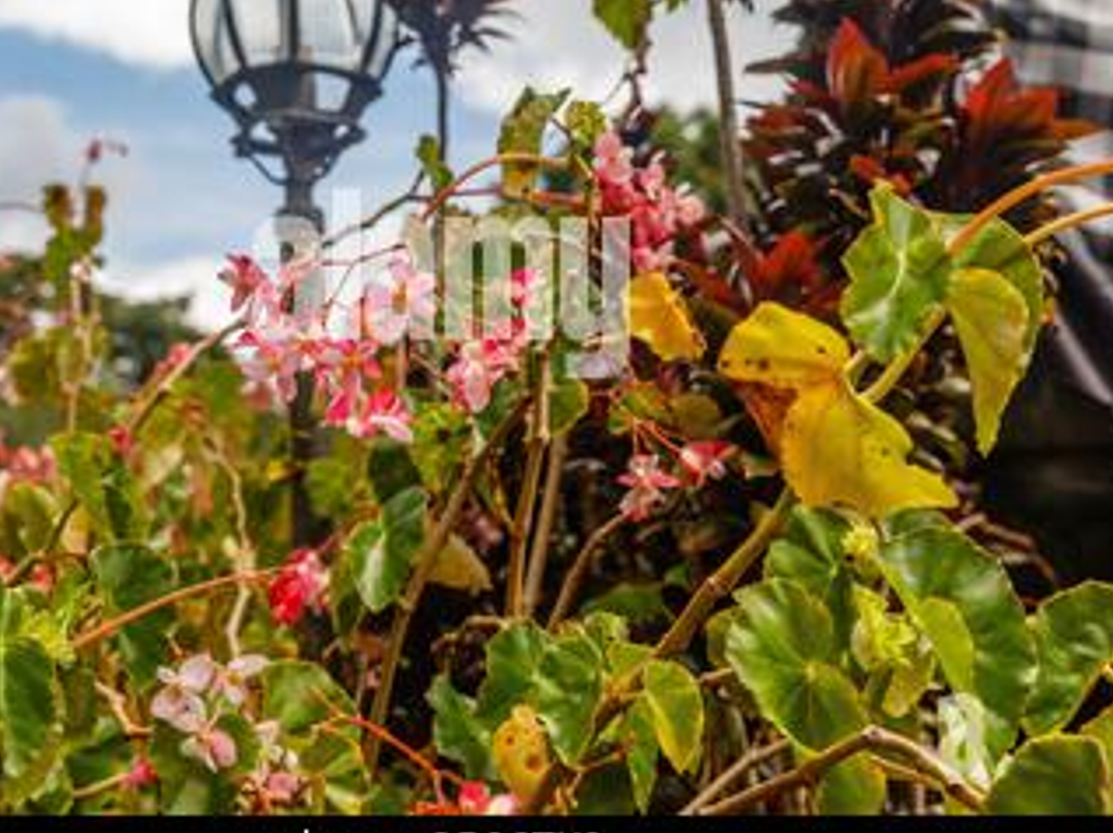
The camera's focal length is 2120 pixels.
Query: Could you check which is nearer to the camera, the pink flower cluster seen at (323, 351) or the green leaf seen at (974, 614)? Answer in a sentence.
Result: The closer one is the green leaf.
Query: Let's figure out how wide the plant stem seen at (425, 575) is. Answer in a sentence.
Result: It's about 0.3 in across.
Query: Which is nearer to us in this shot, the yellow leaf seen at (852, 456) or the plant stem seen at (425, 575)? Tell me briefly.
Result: The yellow leaf, it seems.
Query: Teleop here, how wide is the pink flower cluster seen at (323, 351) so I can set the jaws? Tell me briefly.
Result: Somewhere near 3.1 in.
